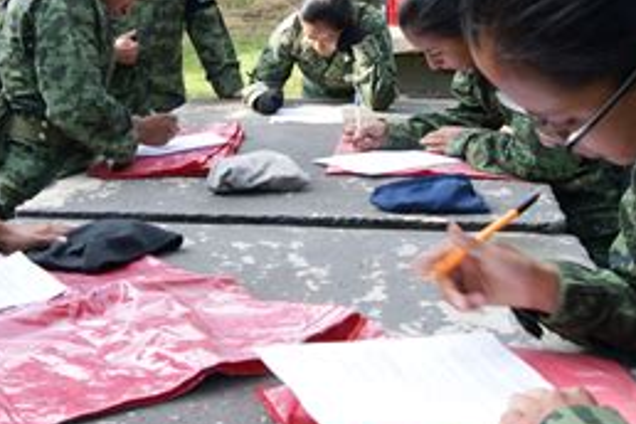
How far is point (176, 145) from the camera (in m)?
3.020
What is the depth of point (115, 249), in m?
1.994
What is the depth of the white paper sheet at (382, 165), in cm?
280.7
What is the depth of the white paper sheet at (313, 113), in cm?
372.1
